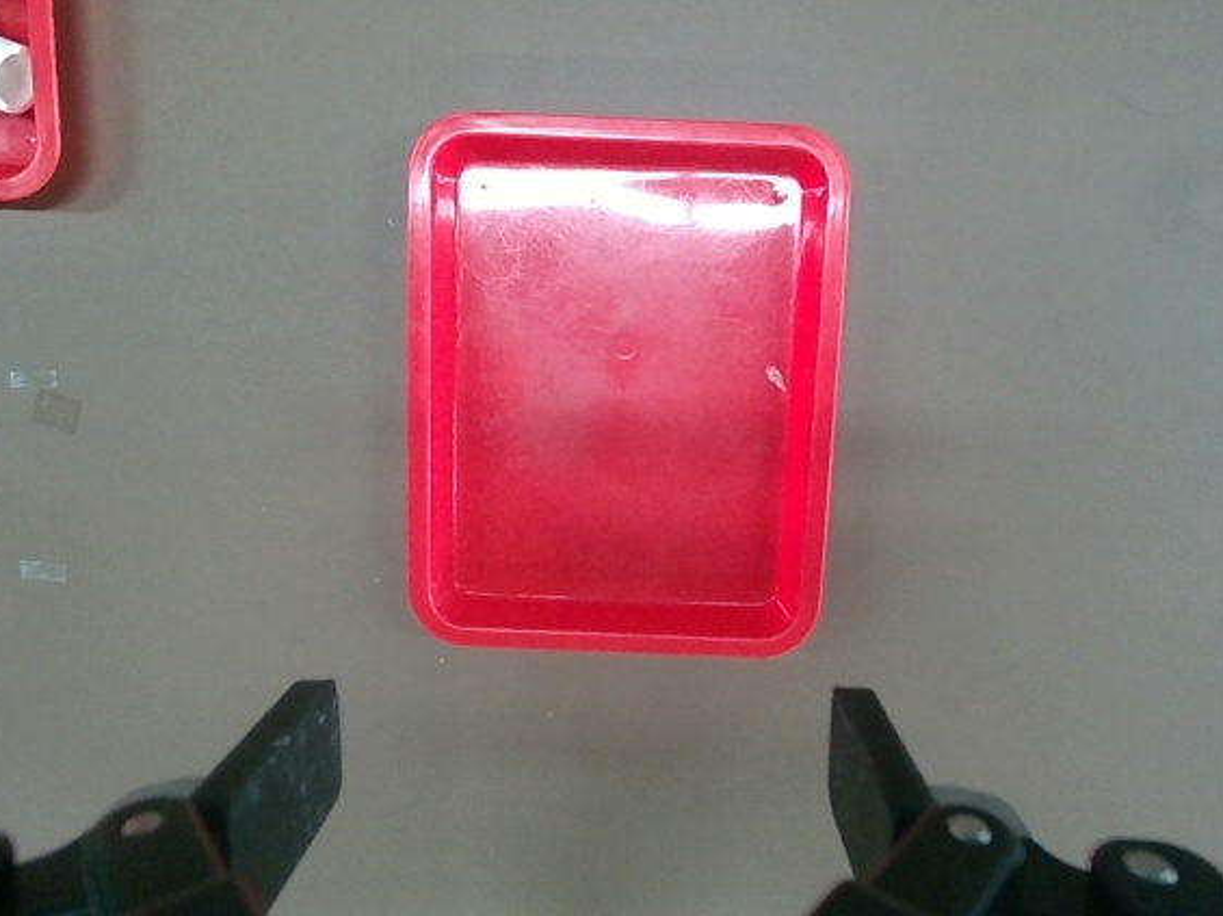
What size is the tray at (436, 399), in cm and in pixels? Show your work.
True size: about 33.0 cm
Opposite edges: (612, 650), (632, 120)
Apparent size = sqrt((632 - 612)^2 + (650 - 120)^2) = 530 px
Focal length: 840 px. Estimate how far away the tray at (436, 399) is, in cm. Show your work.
Distance from the camera = focal length * true size / apparent size = 840 * 33.0 / 530 = 52.3 cm
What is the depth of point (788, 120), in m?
0.523
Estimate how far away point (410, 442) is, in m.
0.526
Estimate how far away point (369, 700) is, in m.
0.580
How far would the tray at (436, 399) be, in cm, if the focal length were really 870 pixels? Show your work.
Distance from the camera = focal length * true size / apparent size = 870 * 33.0 / 530 = 54.2 cm
